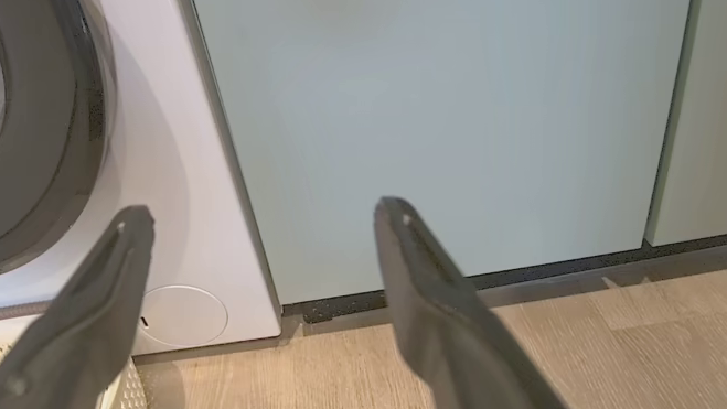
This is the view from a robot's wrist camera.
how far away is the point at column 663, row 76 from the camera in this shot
52.2 cm
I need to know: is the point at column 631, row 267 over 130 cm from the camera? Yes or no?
no
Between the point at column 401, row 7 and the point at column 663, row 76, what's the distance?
25.5 cm
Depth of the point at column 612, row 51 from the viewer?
49.6 cm
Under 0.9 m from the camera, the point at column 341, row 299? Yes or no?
yes
